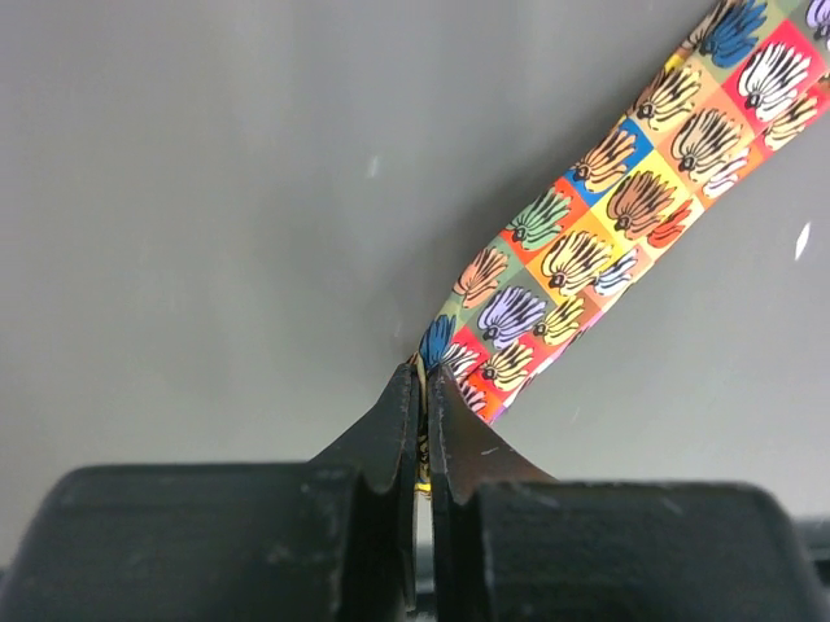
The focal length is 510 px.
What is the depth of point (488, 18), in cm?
13.8
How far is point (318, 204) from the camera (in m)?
0.153
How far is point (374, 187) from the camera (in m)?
0.152
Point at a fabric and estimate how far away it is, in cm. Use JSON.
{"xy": [742, 87], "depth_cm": 13.0}
